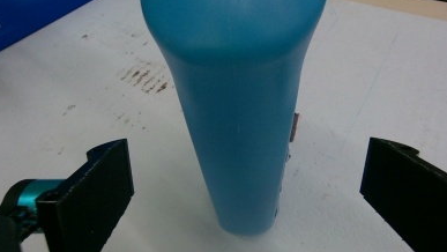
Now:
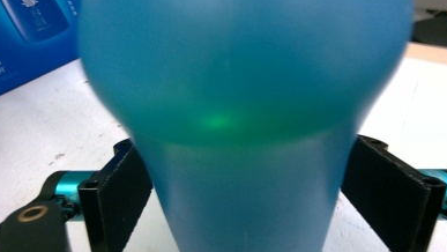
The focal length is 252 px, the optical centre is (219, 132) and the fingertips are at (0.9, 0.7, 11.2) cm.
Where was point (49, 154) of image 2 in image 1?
[61, 105]
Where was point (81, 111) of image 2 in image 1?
[84, 66]
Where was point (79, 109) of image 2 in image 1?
[81, 63]
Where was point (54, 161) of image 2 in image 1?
[67, 111]
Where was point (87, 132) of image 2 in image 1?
[93, 85]
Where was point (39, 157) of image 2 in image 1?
[53, 108]
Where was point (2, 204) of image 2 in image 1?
[29, 148]
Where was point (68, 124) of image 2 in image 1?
[74, 77]
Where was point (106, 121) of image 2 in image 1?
[110, 75]
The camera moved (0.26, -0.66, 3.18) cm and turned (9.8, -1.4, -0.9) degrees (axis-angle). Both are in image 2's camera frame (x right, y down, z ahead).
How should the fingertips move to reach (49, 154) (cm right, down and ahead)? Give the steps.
Match in image 1: (61, 105)
Lens distortion: small
Corrected for the turn = (61, 105) rotated by (-9.8, 1.4, 0.9) degrees = (70, 146)
Parallax in x = 70 − 49 = 21 px
Pixels from centre = 70 − 219 = -149 px
Depth = (focal length × move right − pixels from centre × move ahead) ÷ parallax = (252 × 0.26 − (-149) × 3.18) ÷ 21 = (65.52 − (-473.82)) ÷ 21 = 539.34 ÷ 21 = 25.7 cm
Right of the camera ≈ -17.5 cm
Down from the camera ≈ 2.2 cm
Offset = (right, down, depth) − fingertips = (-17.5, 2.2, 25.7) − (0.9, 0.7, 11.2) = (-18.4, 1.5, 14.5) cm
Would closing now pinch that exact spot? no
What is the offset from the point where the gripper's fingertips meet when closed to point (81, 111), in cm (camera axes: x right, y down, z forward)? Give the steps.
Match in image 1: (84, 66)
Lens distortion: small
Corrected for the turn = (84, 66) rotated by (-9.8, 1.4, 0.9) degrees = (96, 109)
Parallax in x = 96 − 81 = 15 px
Pixels from centre = 96 − 219 = -123 px
Depth = (focal length × move right − pixels from centre × move ahead) ÷ parallax = (252 × 0.26 − (-123) × 3.18) ÷ 15 = (65.52 − (-391.14)) ÷ 15 = 456.66 ÷ 15 = 30.4 cm
Right of the camera = (x − centre x) × depth ÷ focal length = (81 − 219) × 30.4 ÷ 252 = -16.6 cm
Down from the camera = (y − centre y) × depth ÷ focal length = (111 − 132) × 30.4 ÷ 252 = -2.5 cm
Offset = (right, down, depth) − fingertips = (-16.6, -2.5, 30.4) − (0.9, 0.7, 11.2) = (-17.5, -3.2, 19.2) cm
Would closing now pinch that exact spot? no
